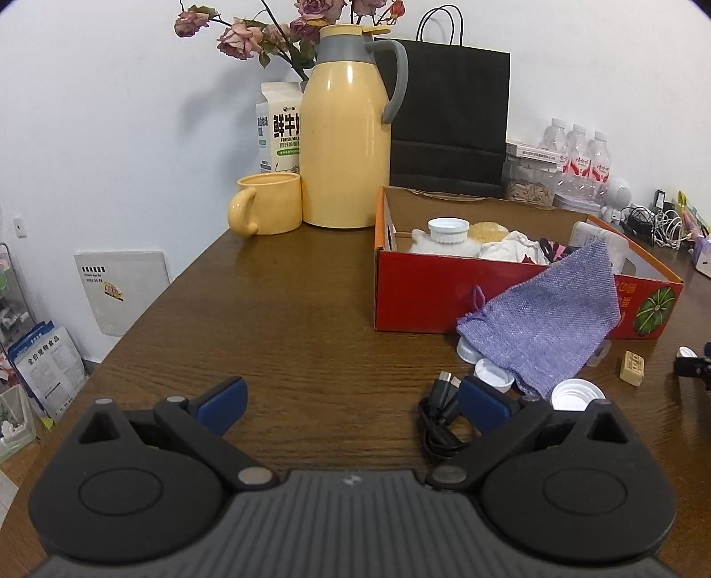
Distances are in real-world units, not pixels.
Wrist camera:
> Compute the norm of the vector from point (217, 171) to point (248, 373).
63.7 cm
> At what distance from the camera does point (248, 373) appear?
22.6 cm
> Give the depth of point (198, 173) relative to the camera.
70.1 cm
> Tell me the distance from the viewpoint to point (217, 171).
69.8 cm
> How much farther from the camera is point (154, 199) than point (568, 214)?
32.7 cm
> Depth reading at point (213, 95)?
60.7 cm
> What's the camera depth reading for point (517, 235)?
29.9 cm
